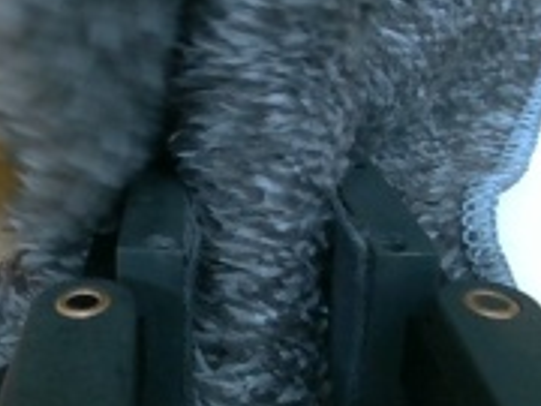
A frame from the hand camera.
Would you say point [247, 25] lies more than 8 inches from where the camera is? Write 1 for yes and 0 for no. -> 0
At what distance from the camera does the grey fuzzy cloth at [281, 22] appear? -> It's 3.2 inches away.
Point [482, 184] farther than point [539, 323] by? -> Something like 2.1 inches.
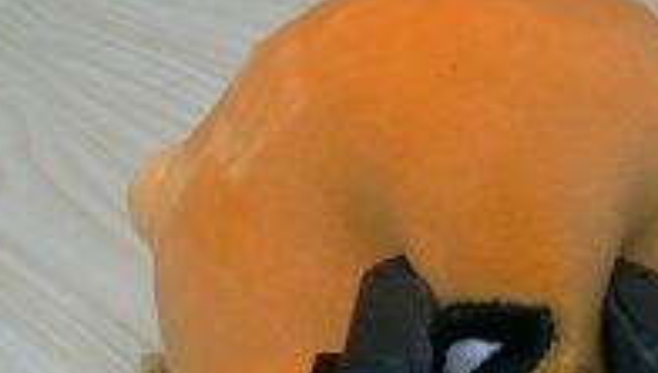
Would you say point [28, 220] lies more than 23 inches from where the camera is? Write 1 for yes and 0 for no. -> 0
At what distance from the camera does the orange plush toy at [488, 129] appear? -> It's 3.5 inches away.
Point [213, 304] farther than point [555, 324] by? -> Something like 1.6 inches.
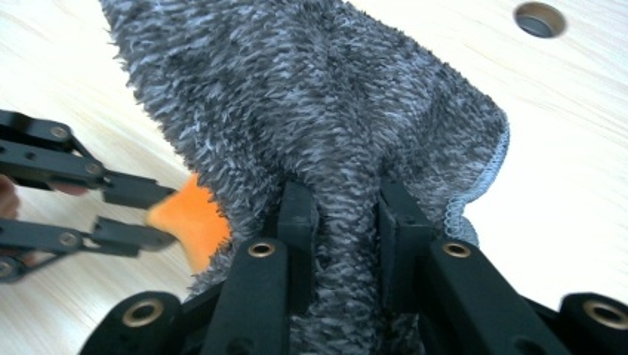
Would you say point [142, 48] lies more than 1.5 inches from where the camera is? Write 1 for yes and 0 for no. -> 1
At what distance from the camera does point [421, 139] appear? -> It's 4.4 inches away.
Point [113, 82] farther than point [181, 31] by? -> Something like 8.4 inches.
